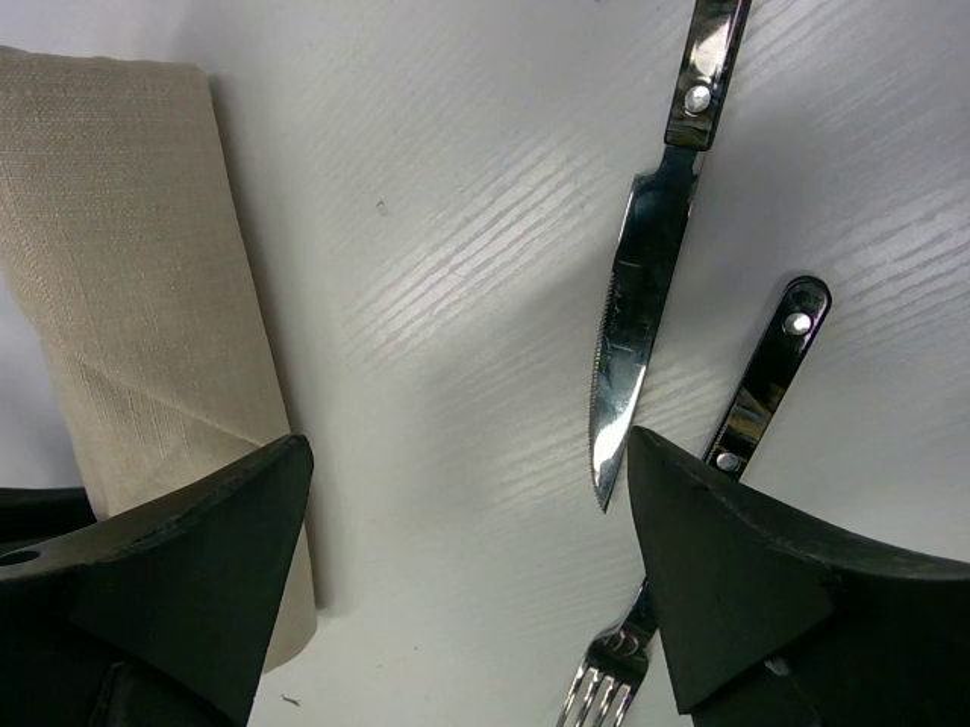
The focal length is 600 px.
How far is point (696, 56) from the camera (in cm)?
15.0
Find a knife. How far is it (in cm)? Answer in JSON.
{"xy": [658, 208], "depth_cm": 16.7}
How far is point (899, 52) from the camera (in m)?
0.139
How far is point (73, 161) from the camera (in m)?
0.176
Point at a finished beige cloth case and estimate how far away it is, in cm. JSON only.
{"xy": [126, 265], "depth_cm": 19.0}
